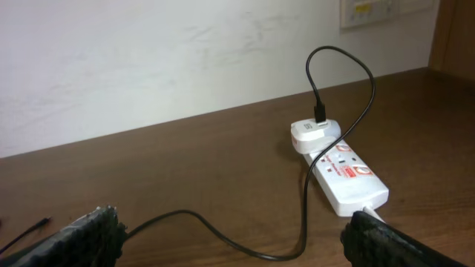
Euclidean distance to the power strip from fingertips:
23.8 centimetres
